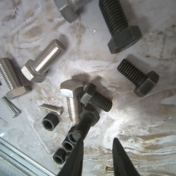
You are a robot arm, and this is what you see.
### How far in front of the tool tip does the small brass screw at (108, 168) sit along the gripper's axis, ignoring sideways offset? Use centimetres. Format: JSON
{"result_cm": 2.6}

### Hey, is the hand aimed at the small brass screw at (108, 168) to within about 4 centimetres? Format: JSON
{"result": false}

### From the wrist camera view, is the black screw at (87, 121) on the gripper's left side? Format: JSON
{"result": true}

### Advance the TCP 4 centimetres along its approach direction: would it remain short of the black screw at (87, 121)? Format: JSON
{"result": false}

